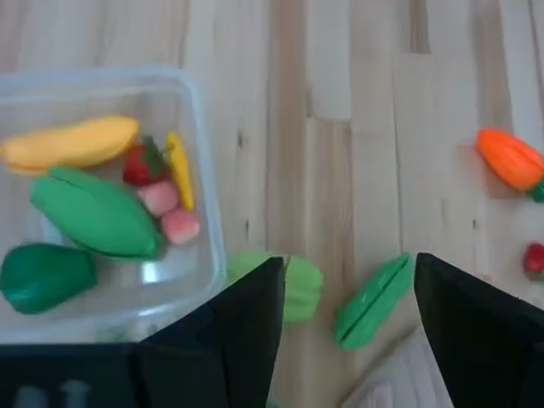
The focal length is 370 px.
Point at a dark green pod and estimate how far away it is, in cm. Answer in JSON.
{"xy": [47, 273], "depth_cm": 24.1}
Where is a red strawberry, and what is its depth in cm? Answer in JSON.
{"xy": [543, 260], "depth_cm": 33.3}
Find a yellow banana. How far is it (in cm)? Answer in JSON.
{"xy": [79, 145], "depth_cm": 26.7}
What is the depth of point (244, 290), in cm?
8.1
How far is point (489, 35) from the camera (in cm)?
40.1
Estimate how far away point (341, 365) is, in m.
0.306
